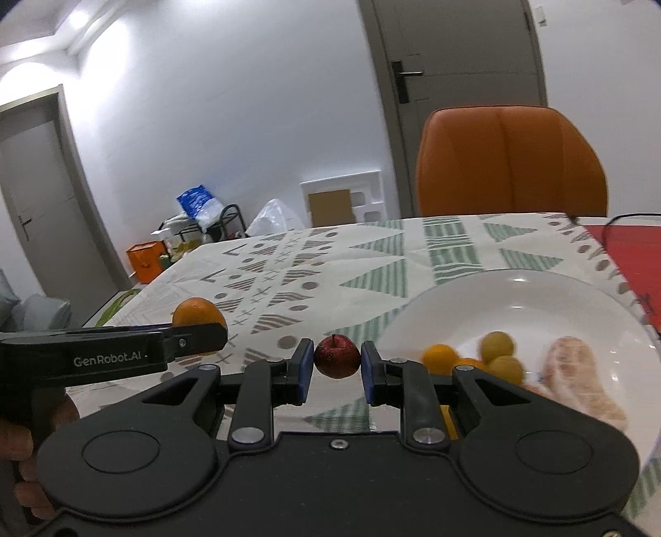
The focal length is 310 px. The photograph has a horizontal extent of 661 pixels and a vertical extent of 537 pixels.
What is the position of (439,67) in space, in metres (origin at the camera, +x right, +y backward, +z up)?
(0.503, -1.236, 1.031)

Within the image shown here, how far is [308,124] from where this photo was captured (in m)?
1.570

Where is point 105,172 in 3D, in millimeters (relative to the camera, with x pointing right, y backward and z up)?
(-2067, -2040, 885)

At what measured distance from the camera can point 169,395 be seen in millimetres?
72

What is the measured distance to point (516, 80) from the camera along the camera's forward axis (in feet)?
3.787

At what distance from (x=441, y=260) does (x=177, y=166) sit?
2.117 m

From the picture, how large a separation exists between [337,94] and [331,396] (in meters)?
1.607

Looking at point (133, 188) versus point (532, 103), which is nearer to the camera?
point (532, 103)

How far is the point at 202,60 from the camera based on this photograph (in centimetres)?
144.4

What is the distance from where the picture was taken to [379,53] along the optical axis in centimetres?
127.1

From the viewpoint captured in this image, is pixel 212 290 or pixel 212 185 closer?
pixel 212 290

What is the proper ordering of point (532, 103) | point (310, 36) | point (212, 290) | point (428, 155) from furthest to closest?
point (310, 36) → point (532, 103) → point (428, 155) → point (212, 290)

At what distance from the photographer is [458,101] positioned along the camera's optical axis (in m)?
1.309

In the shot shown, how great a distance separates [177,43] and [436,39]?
5.242 ft

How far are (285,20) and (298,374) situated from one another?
1848 millimetres

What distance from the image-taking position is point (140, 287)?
92.25 inches

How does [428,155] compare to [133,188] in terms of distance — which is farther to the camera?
[133,188]

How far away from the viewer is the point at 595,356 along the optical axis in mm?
162

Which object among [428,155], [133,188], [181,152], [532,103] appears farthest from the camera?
[133,188]

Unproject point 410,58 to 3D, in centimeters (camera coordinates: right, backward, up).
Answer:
(35.9, -125.0, 107.7)

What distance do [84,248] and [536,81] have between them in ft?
11.437

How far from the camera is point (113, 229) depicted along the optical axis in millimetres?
2239
